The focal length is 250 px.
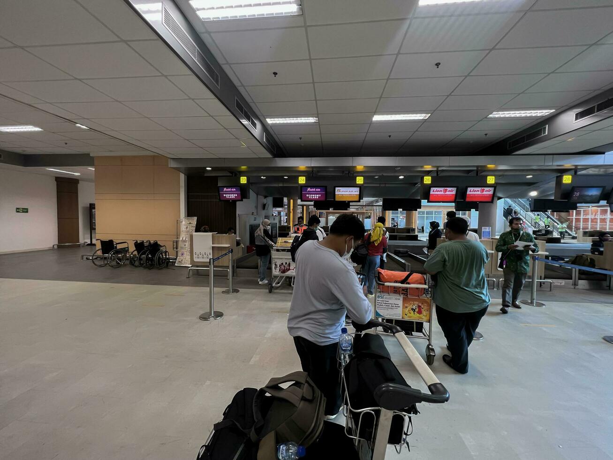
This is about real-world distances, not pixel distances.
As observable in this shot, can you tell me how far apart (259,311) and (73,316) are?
10.2 ft

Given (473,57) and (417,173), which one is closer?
(473,57)

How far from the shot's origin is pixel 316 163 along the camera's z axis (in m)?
8.35

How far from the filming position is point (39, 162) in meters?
9.67

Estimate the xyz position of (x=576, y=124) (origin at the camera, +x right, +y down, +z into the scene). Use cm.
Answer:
(541, -211, 511)

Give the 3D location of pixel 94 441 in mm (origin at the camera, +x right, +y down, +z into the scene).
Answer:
(-1596, 1594, 1919)

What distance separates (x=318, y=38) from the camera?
3150mm

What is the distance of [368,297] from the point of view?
17.2 feet

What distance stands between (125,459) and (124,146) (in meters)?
9.07

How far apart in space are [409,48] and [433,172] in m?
6.86

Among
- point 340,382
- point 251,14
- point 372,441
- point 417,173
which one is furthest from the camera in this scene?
point 417,173

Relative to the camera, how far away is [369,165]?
27.3ft

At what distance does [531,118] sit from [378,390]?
735 cm

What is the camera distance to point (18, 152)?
9180 millimetres

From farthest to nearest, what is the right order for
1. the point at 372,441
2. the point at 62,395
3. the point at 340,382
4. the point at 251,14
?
the point at 251,14 → the point at 62,395 → the point at 340,382 → the point at 372,441

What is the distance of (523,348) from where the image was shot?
11.2 ft

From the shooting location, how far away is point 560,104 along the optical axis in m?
5.01

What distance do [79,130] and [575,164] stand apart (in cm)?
1381

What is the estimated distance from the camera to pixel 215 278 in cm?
734

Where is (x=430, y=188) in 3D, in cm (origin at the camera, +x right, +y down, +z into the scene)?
(419, -139, 860)

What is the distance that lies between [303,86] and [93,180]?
1565 cm

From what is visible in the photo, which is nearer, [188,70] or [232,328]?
[188,70]

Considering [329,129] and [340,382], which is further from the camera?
[329,129]
